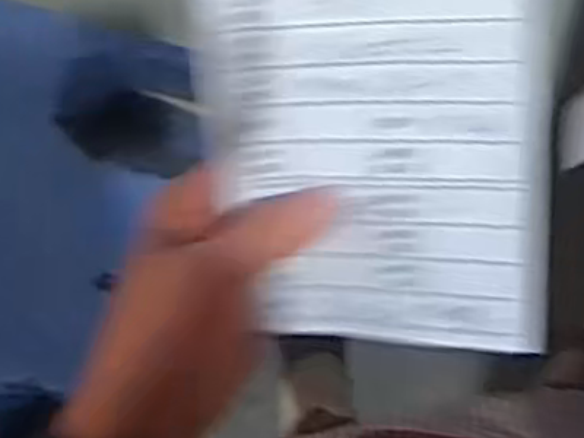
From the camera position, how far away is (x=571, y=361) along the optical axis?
1.269 metres

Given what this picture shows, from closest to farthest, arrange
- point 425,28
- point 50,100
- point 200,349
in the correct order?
1. point 425,28
2. point 200,349
3. point 50,100

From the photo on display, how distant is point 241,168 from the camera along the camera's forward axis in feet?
1.182

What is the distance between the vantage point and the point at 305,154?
0.356 meters

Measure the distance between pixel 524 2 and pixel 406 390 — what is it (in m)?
1.016

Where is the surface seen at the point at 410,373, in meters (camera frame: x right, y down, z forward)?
(0.147, 0.191, 1.287)

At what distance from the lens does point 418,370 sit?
1.286 metres

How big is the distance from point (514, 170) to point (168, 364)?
0.136 meters

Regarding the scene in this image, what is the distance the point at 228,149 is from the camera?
35.9 centimetres

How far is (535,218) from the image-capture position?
0.338m

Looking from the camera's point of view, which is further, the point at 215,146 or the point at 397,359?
the point at 397,359

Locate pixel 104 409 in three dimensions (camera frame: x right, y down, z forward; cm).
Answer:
(-6.5, 6.6, 36.5)

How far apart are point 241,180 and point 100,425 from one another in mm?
98

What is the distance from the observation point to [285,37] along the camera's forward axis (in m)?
0.342

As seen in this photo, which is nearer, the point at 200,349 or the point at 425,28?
the point at 425,28

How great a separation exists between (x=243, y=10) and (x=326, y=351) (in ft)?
3.298

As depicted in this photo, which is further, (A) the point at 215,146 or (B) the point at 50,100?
(B) the point at 50,100

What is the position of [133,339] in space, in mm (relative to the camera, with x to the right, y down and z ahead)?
(-55, 42, 365)

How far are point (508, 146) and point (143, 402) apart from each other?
152 mm

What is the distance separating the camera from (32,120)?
1253mm

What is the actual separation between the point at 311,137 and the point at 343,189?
0.021m

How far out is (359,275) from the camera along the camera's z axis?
36.8cm

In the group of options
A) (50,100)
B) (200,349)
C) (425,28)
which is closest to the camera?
(425,28)
